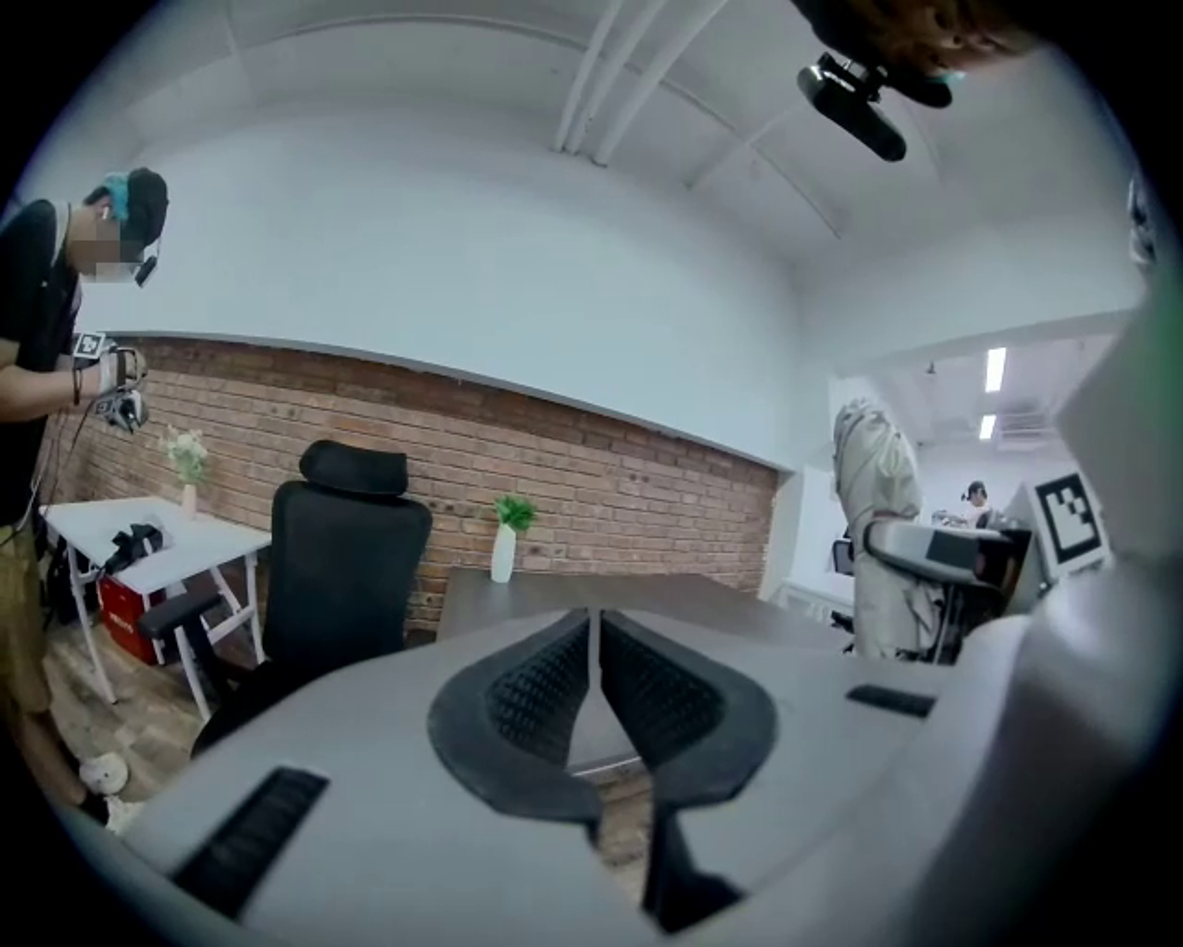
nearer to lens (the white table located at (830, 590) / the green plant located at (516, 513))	green plant
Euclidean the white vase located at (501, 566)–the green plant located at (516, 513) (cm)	19
